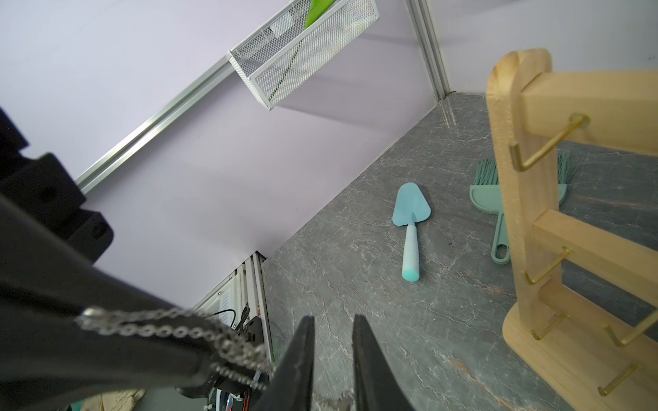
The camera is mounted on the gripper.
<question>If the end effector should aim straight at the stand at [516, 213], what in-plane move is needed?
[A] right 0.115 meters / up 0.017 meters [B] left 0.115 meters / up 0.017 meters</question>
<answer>[A] right 0.115 meters / up 0.017 meters</answer>
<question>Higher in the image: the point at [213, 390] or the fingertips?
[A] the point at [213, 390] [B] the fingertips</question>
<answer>[B] the fingertips</answer>
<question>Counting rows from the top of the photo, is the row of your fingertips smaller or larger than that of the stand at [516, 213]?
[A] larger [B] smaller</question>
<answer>[A] larger</answer>
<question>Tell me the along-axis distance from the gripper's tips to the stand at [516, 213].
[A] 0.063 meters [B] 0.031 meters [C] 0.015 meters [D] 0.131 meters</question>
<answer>[A] 0.063 meters</answer>
